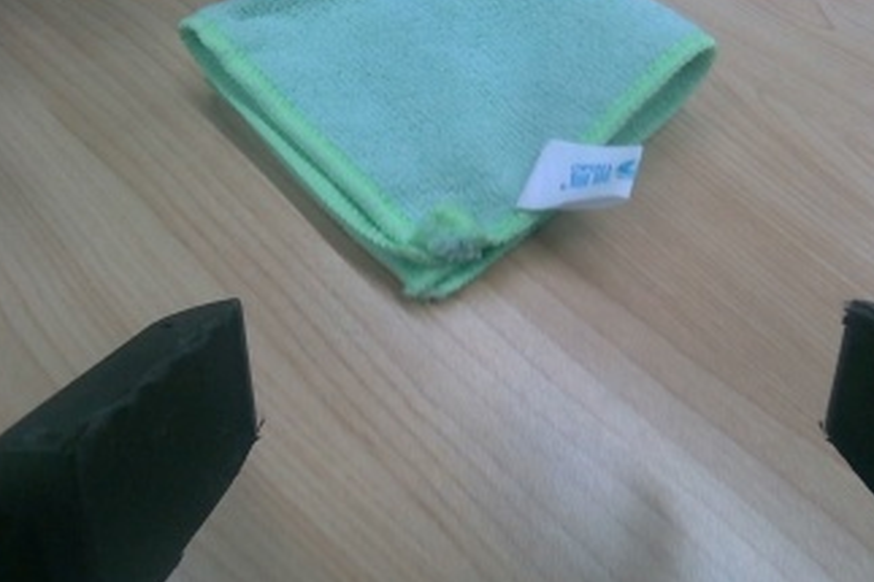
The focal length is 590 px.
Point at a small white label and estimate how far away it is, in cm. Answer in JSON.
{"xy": [585, 174], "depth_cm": 15.3}
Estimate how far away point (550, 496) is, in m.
0.143
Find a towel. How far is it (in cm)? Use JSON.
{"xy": [404, 69], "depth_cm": 18.4}
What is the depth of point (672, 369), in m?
0.159
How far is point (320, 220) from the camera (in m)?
0.182
